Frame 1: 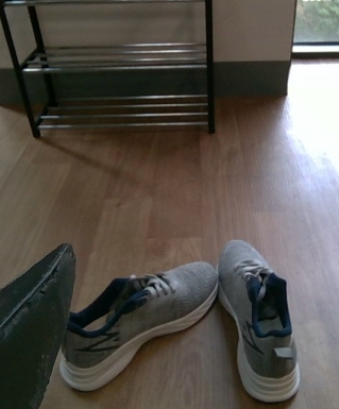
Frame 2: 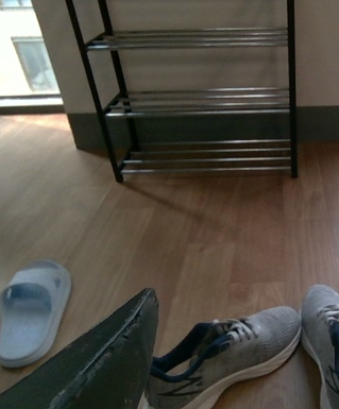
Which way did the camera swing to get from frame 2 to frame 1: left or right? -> Right.
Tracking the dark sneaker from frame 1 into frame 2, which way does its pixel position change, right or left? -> Right.
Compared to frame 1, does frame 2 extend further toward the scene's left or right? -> Left.
